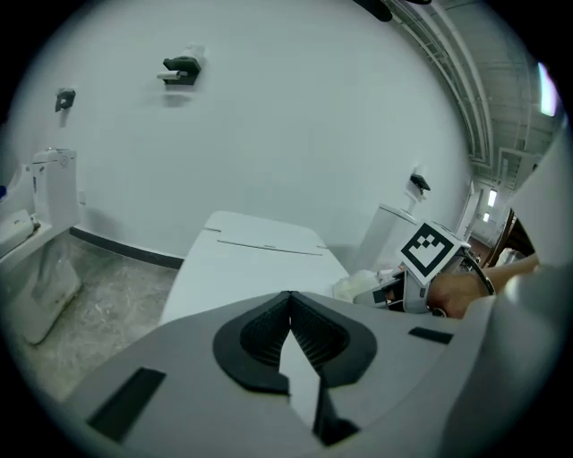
The cloth seen at [358, 285] appears at a camera distance of 228 mm.
The camera sees the white wall seen at [269, 117] at a depth of 515 mm.
The distance between the camera and the lid seen at [255, 255] comes out to 300 mm.
Seen from the camera, the spot at [361, 233] lies at a depth of 941 mm.
